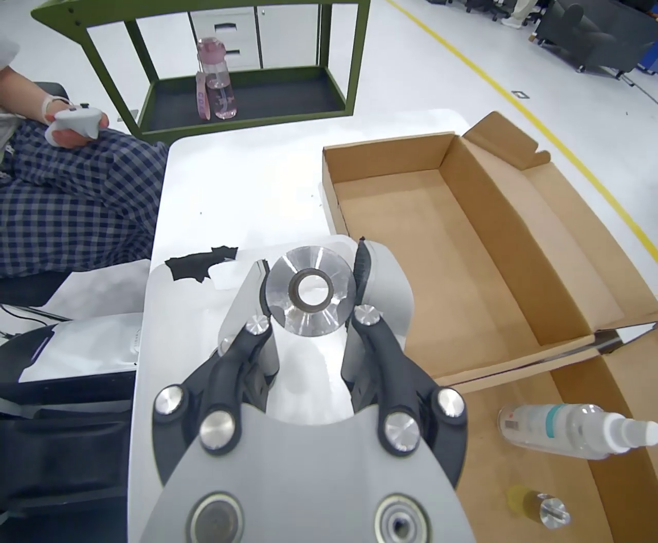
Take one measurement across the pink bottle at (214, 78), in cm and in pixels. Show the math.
Physical size ~ 7.7 cm
Edges: (205, 80), (229, 75)
Size in pixels = sqrt((229 - 205)**2 + (80 - 75)**2) = 25 px
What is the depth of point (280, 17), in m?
1.49
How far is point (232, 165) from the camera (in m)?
0.43
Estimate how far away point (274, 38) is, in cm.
156.2
